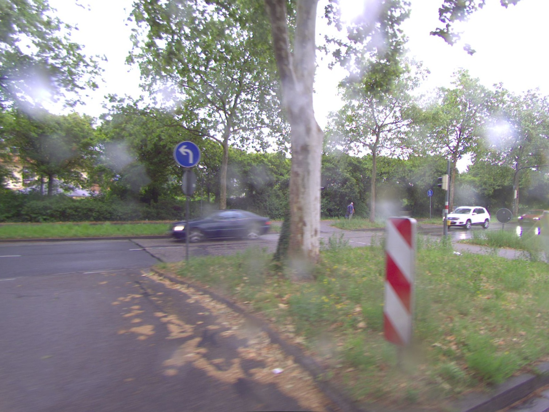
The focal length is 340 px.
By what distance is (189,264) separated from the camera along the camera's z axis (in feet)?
22.4

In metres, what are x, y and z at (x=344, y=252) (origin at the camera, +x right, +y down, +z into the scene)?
(2.04, 1.28, 9.73)

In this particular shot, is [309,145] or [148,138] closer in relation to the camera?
[309,145]

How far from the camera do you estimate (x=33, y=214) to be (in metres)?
19.3

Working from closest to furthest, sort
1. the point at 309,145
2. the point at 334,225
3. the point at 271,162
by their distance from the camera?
the point at 309,145 < the point at 334,225 < the point at 271,162

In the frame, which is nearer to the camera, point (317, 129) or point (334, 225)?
point (317, 129)

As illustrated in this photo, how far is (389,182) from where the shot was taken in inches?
1315

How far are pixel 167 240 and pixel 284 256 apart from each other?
8.83 metres

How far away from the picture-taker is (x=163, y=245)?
489 inches

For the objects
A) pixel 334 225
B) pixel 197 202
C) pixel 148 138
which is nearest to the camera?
pixel 148 138

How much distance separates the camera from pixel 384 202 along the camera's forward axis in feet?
115

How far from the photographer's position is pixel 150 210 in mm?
22323

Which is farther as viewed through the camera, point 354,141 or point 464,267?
point 354,141

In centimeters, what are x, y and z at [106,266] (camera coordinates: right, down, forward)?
(-413, 142, 845)

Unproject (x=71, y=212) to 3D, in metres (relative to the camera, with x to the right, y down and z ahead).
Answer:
(-11.90, 0.36, 20.23)

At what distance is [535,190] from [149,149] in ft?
171

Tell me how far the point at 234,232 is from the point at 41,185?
1622cm

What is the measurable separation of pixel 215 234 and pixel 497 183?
38.4 meters

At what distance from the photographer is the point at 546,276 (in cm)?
606

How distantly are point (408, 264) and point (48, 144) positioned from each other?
2159 cm

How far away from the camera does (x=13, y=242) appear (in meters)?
12.9

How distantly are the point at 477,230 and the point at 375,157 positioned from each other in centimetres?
1379

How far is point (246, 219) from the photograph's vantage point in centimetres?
1533
